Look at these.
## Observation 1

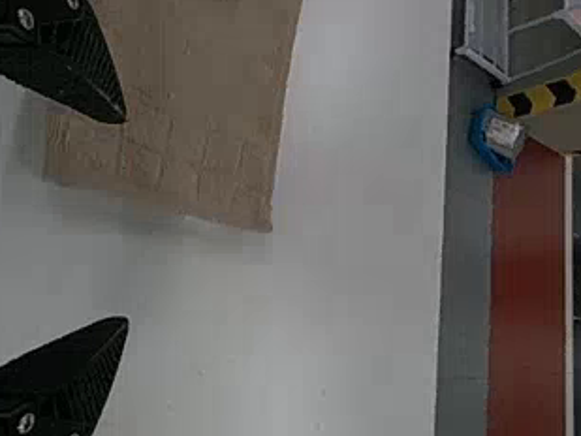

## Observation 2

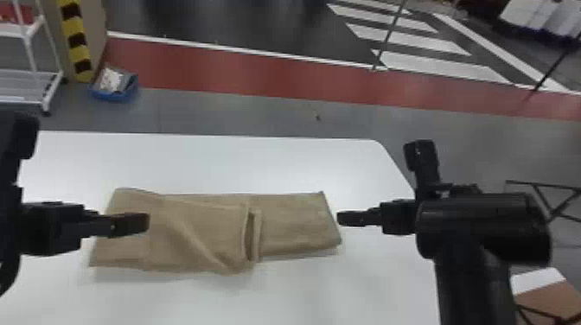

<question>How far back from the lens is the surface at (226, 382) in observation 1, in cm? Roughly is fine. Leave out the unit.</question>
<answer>30</answer>
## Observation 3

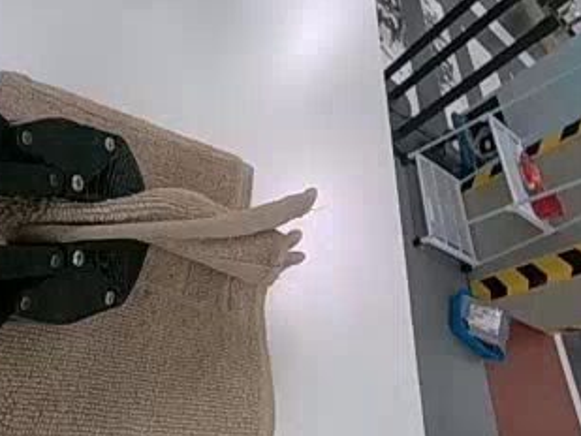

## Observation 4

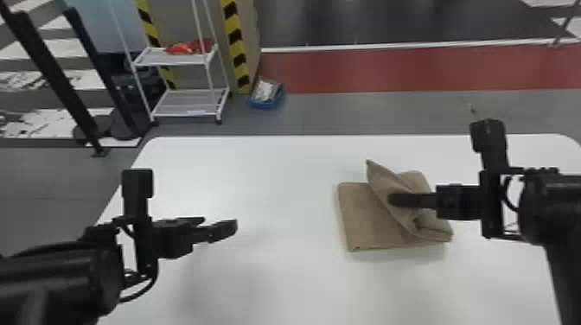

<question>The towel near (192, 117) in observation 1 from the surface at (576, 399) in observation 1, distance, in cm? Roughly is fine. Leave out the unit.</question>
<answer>299</answer>
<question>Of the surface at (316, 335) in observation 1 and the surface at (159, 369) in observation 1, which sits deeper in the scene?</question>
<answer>surface at (316, 335) in observation 1</answer>
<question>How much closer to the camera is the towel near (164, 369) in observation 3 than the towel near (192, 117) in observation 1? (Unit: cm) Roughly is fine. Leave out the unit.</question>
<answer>7</answer>
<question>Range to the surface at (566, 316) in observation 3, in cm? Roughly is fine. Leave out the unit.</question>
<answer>218</answer>
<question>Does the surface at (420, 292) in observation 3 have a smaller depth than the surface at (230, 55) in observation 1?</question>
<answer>Nope</answer>
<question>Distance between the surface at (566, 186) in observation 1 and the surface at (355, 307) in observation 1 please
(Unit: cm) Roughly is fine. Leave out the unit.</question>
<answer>281</answer>
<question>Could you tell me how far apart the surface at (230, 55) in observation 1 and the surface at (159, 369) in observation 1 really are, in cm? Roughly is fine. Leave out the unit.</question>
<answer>23</answer>
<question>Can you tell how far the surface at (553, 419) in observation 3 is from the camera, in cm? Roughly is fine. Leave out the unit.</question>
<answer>206</answer>
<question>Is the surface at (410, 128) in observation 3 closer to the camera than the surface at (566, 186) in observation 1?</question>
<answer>Yep</answer>
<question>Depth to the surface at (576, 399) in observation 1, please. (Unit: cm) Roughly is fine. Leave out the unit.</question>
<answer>241</answer>
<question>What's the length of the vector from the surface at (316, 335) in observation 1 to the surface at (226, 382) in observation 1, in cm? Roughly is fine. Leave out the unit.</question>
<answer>9</answer>
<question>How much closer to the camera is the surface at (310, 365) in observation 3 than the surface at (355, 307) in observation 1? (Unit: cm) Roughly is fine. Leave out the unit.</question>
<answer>8</answer>
